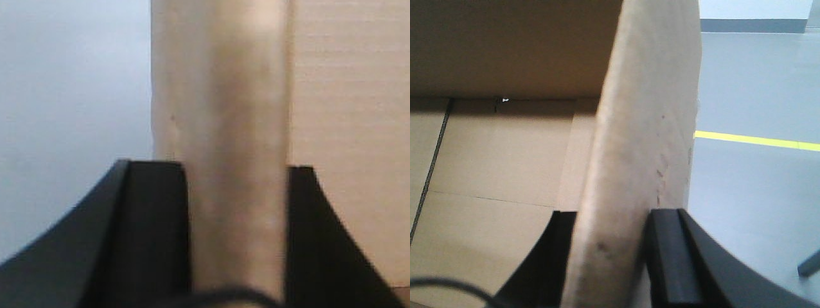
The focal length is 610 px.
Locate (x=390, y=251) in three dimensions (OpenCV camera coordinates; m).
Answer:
(0.096, 0.050, 0.330)

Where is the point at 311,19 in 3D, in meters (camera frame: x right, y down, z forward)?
(0.053, -0.067, 0.301)

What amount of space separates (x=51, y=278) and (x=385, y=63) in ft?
0.868

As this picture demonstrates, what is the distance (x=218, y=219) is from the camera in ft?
0.309

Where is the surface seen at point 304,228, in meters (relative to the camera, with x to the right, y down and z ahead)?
(0.016, 0.012, 0.099)

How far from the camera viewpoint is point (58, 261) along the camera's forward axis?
3.24 inches

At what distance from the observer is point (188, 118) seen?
0.109 metres

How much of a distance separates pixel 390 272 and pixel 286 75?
0.271 m

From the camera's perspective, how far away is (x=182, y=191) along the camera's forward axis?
10.8 centimetres

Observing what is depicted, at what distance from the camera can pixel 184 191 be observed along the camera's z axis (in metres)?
0.109

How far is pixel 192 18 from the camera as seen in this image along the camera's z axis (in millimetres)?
104

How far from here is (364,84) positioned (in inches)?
12.14

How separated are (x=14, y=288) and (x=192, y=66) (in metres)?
0.047

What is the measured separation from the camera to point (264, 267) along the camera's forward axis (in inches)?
3.55

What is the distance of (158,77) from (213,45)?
0.087 metres

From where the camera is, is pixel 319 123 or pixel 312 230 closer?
pixel 312 230

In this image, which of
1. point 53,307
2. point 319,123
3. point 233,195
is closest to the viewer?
point 53,307

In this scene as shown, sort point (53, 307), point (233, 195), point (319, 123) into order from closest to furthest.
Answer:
point (53, 307)
point (233, 195)
point (319, 123)

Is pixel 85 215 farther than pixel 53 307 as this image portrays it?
Yes

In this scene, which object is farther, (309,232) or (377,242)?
(377,242)

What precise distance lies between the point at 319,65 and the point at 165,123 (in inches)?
6.81

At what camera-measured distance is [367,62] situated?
1.010 ft

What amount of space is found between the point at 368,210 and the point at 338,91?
0.063m
